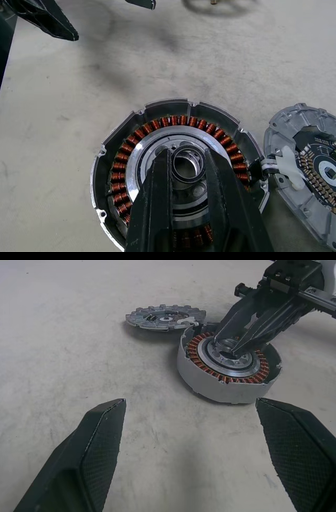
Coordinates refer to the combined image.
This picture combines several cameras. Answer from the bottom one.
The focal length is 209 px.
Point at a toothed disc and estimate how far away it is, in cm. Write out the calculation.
Position in the image: (163, 315)
Opposite edges: (125, 316), (204, 319)
Span in pixels = √((204 - 125)² + (319 - 316)²) = 79 px
Actual span ≈ 7.8 cm
Distance from the camera = focal length × actual span / span in pixels = 209 × 7.8 / 79 = 20.6 cm
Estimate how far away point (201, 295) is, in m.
0.29
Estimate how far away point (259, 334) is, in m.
0.17
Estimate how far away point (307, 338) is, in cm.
24.1
